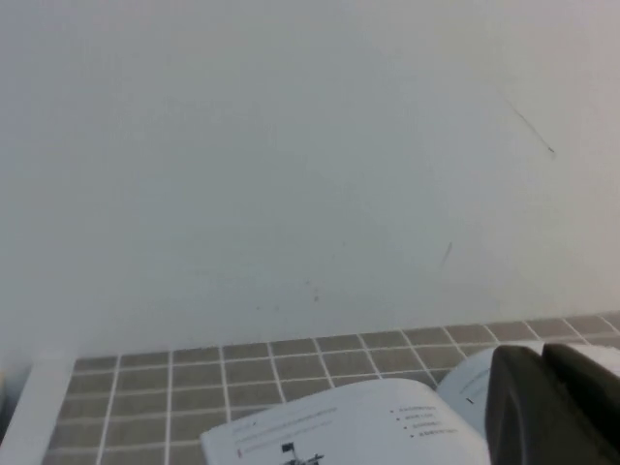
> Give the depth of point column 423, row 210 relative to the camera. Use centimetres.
Estimated at 60.5 centimetres.
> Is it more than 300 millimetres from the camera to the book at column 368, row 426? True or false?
true
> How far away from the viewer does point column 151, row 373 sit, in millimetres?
The camera is 556 millimetres from point column 151, row 373.
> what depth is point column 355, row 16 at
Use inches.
Somewhere near 20.1 inches.
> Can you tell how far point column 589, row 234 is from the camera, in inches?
Depth: 26.1 inches.
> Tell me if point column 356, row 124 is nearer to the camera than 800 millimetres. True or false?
true
